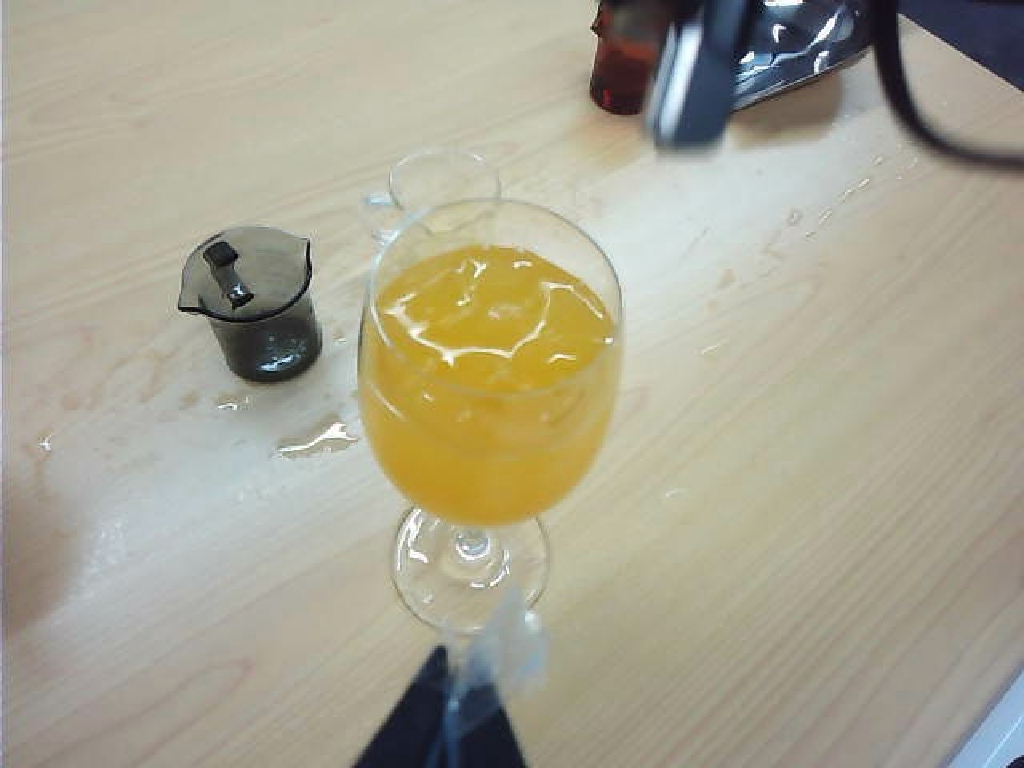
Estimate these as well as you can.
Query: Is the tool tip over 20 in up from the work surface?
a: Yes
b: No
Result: b
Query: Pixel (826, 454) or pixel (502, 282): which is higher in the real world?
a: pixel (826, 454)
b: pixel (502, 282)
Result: b
